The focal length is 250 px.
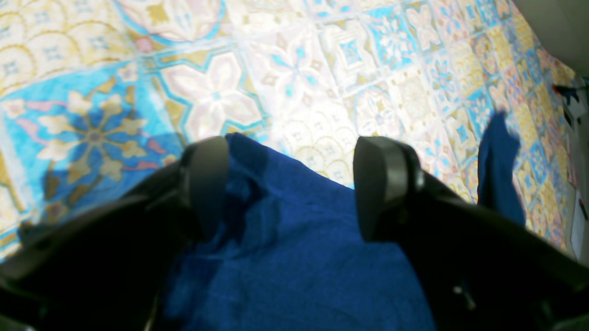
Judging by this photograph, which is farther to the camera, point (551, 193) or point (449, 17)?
point (551, 193)

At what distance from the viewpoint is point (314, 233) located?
240mm

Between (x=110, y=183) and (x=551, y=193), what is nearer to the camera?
(x=110, y=183)

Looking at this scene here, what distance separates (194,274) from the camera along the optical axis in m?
0.189

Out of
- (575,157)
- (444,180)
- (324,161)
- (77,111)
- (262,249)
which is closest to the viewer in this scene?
(77,111)

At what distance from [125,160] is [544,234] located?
75.7 centimetres

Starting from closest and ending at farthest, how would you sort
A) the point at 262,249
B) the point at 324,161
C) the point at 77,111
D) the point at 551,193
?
the point at 77,111 < the point at 262,249 < the point at 324,161 < the point at 551,193

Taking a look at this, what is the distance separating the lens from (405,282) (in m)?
0.282

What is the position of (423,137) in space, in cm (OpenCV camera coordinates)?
(17.6, -4.3, 35.2)

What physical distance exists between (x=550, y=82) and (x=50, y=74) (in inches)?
38.82

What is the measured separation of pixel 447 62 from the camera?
0.405 m

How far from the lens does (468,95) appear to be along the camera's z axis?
16.79 inches

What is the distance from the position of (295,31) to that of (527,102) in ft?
1.966

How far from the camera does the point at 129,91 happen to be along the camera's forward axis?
183 mm

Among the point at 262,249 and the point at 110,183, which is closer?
the point at 110,183

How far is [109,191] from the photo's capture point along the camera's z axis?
0.559 ft

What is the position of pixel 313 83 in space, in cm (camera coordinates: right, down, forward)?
(1.5, -9.0, 26.6)

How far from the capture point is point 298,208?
0.237 m

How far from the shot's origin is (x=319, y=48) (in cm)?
27.5

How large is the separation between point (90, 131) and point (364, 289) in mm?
276

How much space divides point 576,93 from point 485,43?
557 mm

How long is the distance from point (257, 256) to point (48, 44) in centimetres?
21.1

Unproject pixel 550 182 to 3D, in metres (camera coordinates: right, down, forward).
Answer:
(0.591, 0.034, 0.578)
